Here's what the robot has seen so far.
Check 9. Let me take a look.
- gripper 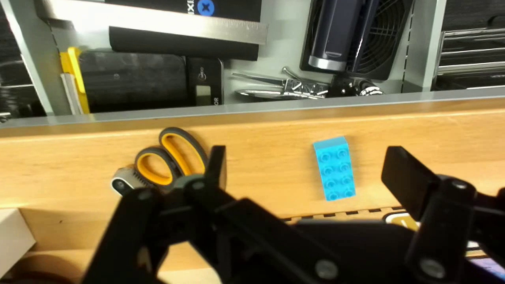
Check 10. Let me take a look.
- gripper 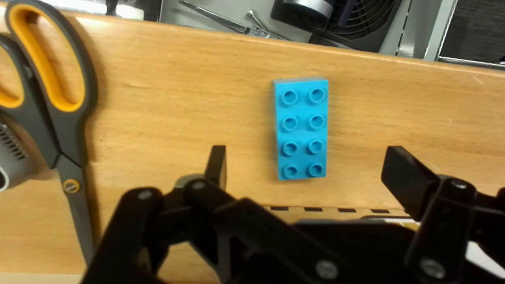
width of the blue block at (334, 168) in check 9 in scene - 0.035 metres
